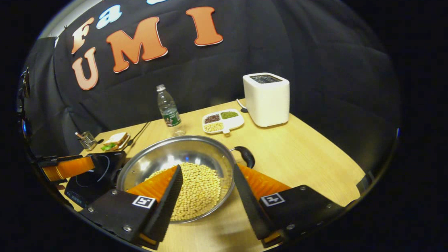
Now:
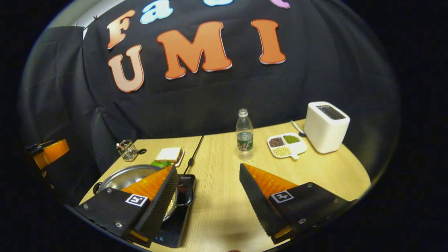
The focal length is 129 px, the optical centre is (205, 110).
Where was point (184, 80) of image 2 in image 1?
[130, 72]
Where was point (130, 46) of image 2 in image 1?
[87, 49]
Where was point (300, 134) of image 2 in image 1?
[242, 110]
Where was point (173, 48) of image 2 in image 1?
[118, 46]
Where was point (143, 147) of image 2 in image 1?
[102, 137]
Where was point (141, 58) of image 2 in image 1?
[95, 58]
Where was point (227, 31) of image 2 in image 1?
[163, 23]
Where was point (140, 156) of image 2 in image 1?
[98, 145]
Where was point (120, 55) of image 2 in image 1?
[80, 58]
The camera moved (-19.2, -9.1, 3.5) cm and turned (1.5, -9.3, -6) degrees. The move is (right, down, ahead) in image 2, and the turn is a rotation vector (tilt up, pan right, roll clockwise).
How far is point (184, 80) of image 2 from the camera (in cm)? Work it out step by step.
In image 1: (130, 72)
Lens distortion: too large to triangulate
Depth ≈ 63.9 cm
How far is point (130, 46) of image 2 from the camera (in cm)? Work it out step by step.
In image 1: (87, 49)
Lens distortion: too large to triangulate
Depth ≈ 54.6 cm
